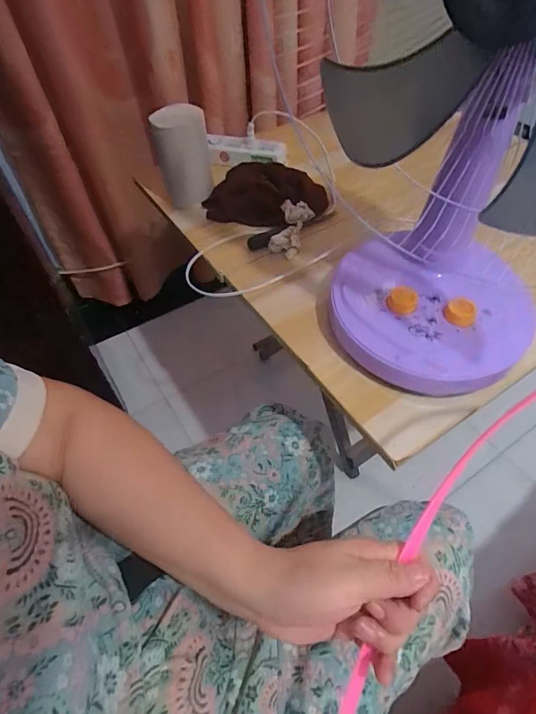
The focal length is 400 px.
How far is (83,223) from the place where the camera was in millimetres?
1032

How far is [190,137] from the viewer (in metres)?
0.58

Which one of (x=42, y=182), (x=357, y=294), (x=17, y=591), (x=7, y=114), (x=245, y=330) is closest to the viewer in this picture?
(x=17, y=591)

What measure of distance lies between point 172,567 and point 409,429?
10.31 inches

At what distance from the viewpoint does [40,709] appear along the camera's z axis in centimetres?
19.3

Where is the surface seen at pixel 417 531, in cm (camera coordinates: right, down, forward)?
(10.2, 11.9, 27.3)

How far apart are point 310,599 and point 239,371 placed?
956 mm

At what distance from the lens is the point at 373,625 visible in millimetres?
260

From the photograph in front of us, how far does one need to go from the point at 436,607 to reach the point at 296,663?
0.436ft

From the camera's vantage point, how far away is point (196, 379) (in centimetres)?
121.2

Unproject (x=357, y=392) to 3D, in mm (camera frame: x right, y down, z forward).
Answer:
(101, 40, 454)

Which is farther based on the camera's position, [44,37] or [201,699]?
[44,37]

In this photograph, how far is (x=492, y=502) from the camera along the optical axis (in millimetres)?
873

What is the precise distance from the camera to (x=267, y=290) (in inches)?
21.76

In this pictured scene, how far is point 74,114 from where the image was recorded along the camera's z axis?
0.86 meters

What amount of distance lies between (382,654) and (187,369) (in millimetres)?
1031

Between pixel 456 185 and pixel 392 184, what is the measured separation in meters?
0.31

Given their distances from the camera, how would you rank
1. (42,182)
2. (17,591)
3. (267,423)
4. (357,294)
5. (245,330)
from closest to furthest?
(17,591) → (357,294) → (267,423) → (42,182) → (245,330)

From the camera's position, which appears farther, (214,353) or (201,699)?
(214,353)

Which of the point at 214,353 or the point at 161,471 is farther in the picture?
the point at 214,353

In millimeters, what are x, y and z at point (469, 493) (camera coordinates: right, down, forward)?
(450, 304, 895)

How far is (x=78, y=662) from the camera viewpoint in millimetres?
218

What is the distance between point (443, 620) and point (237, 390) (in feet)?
2.81
